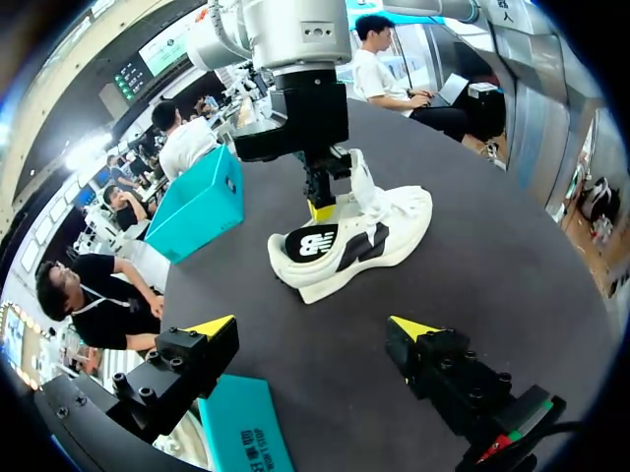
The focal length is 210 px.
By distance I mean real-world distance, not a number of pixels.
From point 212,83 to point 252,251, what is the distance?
19.784 feet

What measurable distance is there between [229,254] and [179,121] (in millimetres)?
1301

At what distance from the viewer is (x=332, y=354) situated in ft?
0.89

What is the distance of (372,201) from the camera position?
0.878 feet

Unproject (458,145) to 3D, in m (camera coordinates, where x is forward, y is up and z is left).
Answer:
(0.425, 0.264, -0.400)

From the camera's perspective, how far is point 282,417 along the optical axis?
8.97 inches

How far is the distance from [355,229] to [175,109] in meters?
1.55

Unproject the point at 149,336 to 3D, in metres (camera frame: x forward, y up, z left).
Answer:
(0.748, -0.502, 0.854)

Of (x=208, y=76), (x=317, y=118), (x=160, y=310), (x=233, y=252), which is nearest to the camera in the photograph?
(x=317, y=118)

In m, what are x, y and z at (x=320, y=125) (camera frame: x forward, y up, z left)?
(0.173, 0.107, -0.007)

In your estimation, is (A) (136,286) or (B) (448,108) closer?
(A) (136,286)

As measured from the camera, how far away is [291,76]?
13.9 centimetres

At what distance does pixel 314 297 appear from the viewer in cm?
32.9

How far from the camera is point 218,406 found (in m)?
0.16

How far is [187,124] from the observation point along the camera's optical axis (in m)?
1.12

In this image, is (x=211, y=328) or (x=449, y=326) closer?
(x=211, y=328)

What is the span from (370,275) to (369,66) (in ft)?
3.94

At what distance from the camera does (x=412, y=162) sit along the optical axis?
0.45 meters

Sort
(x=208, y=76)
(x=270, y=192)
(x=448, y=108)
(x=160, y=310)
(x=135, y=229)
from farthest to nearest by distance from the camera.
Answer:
(x=208, y=76)
(x=135, y=229)
(x=448, y=108)
(x=160, y=310)
(x=270, y=192)

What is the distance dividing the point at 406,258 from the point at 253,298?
0.29 metres

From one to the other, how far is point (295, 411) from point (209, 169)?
2.794 ft

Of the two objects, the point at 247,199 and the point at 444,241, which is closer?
the point at 444,241

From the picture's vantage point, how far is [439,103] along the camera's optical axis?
0.94 m
